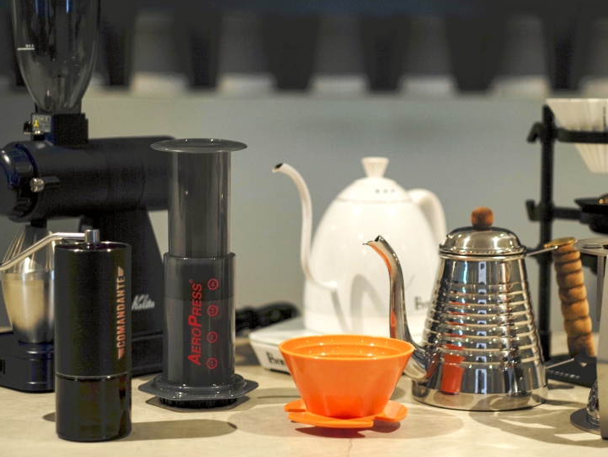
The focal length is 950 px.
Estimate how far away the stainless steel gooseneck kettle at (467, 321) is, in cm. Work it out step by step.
Edge pixels: (480, 207), (530, 407)
True size ≈ 24.1 cm
Size in pixels = √((530 − 480)² + (407 − 207)²) = 206 px
Distance from the camera = focal length × true size / size in pixels = 950 × 24.1 / 206 = 111.1 cm
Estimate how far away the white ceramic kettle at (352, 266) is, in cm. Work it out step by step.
Edge pixels: (366, 156), (365, 334)
True size ≈ 24.0 cm
Size in pixels = √((366 − 365)² + (334 − 156)²) = 178 px
Distance from the camera = focal length × true size / size in pixels = 950 × 24.0 / 178 = 128.1 cm
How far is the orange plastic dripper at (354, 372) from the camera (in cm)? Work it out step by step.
Edge pixels: (279, 349), (413, 349)
True size ≈ 14.2 cm
Size in pixels = 413 − 279 = 134 px
Distance from the camera = focal length × true size / size in pixels = 950 × 14.2 / 134 = 100.7 cm
